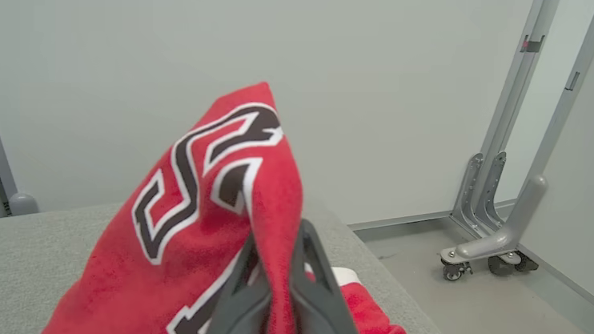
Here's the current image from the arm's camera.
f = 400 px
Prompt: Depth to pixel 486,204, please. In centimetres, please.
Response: Roughly 96.9 centimetres from the viewpoint.

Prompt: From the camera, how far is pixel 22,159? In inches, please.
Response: Around 23.0 inches.

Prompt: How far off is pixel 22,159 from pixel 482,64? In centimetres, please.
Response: Estimated: 83.7 centimetres.

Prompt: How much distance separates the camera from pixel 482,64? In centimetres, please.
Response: About 79.3 centimetres from the camera.

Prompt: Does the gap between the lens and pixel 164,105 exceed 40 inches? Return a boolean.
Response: False

